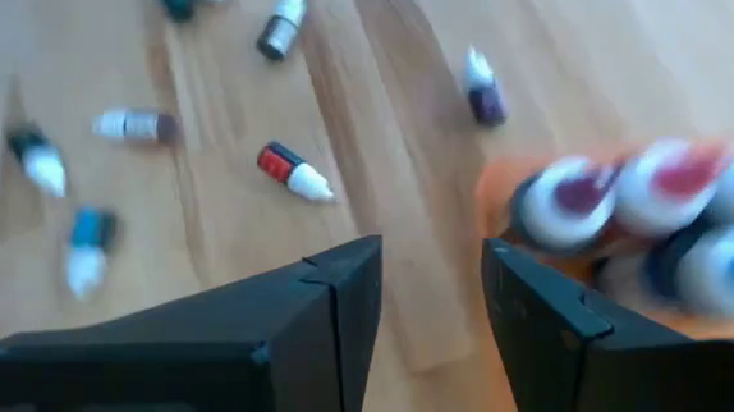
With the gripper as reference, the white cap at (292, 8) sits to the left.
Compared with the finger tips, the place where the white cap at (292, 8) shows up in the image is higher.
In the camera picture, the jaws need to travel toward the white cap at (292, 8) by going up.
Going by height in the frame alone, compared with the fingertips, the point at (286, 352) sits lower.
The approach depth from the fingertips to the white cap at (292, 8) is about 201mm.
